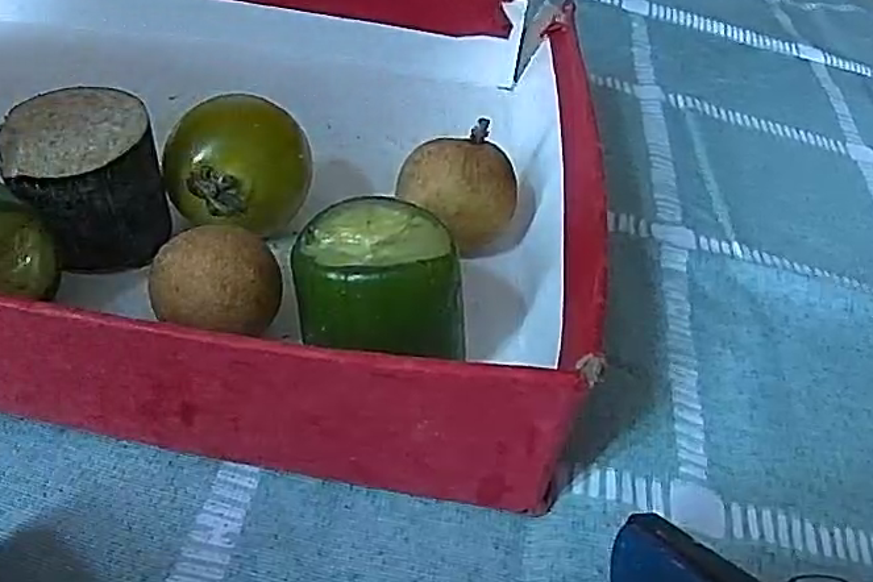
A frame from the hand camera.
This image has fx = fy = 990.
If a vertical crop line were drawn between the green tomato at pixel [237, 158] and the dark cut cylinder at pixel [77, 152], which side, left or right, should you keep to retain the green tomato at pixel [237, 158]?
right
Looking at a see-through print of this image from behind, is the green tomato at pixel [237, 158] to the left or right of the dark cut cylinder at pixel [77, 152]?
left
